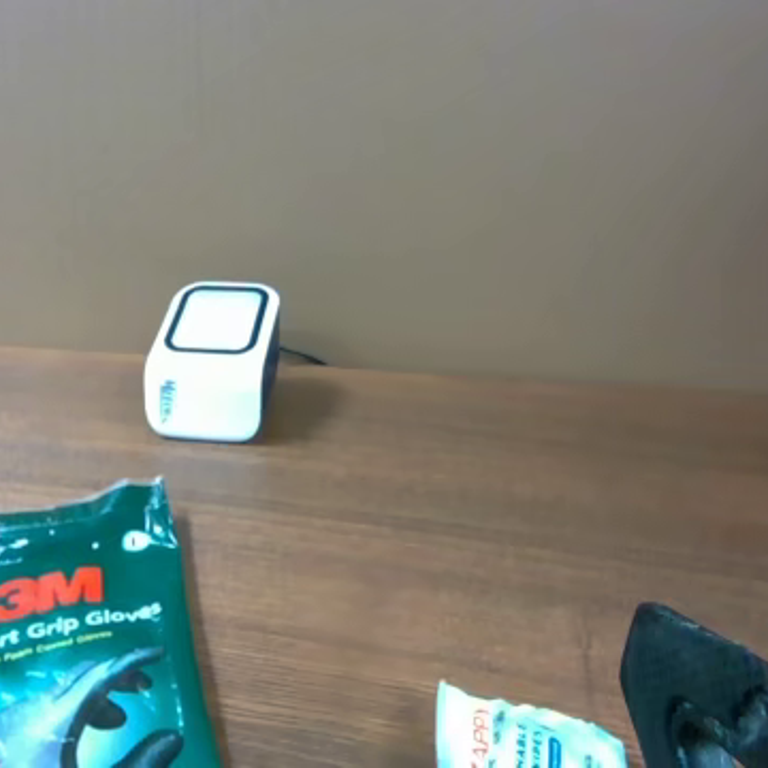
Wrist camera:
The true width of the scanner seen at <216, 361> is 95 mm.
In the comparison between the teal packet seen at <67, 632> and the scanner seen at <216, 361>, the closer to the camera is the teal packet.
